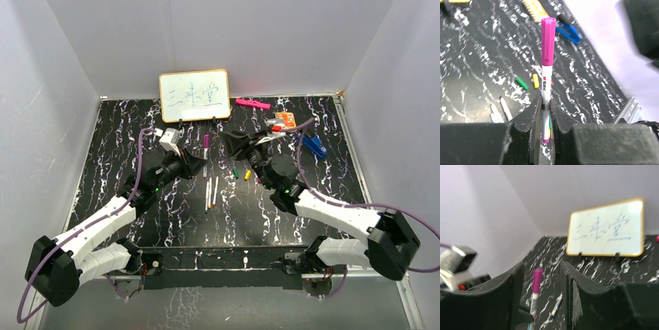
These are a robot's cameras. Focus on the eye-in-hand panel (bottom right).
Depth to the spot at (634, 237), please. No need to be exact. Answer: 0.46 m.
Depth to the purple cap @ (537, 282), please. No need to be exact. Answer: 0.23 m.
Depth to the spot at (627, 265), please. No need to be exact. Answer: 0.46 m.
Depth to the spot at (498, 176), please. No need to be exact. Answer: 0.73 m.
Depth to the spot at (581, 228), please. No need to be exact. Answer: 0.61 m.
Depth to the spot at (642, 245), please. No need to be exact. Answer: 0.44 m.
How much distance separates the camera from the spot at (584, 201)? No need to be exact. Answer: 0.61 m.
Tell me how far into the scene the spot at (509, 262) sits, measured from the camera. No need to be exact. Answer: 0.80 m.
